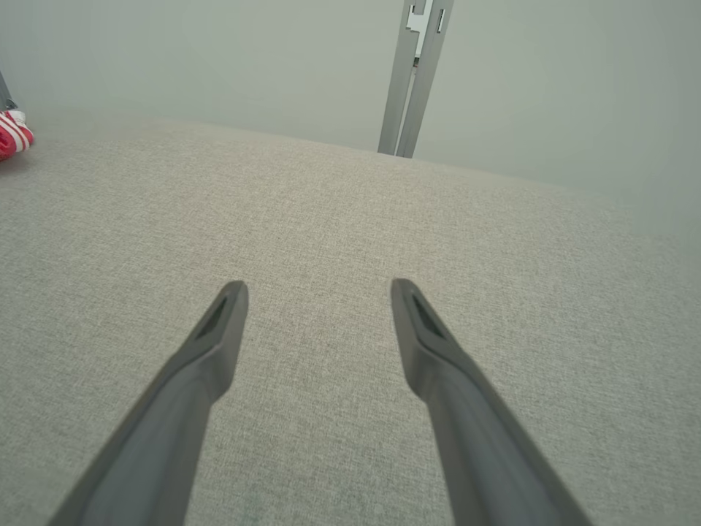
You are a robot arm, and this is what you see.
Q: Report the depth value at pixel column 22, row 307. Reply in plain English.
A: Maybe 21.3 cm.
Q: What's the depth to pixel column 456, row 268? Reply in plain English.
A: 29.4 cm from the camera.
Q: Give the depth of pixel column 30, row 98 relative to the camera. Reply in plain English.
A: Around 80.2 cm.
